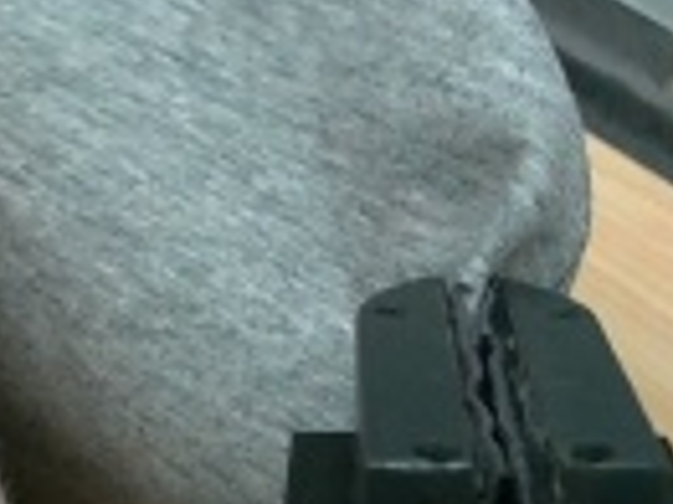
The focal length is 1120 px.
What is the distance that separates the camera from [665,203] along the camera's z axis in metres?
0.394

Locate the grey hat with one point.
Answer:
(136, 126)

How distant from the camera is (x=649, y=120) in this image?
142.3cm

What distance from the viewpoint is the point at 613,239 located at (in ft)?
1.244

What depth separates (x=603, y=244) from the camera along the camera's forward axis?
1.232ft

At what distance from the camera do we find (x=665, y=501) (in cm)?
7.6

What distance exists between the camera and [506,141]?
126 millimetres

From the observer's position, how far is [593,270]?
1.203 ft

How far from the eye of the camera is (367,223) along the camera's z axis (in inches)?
4.98
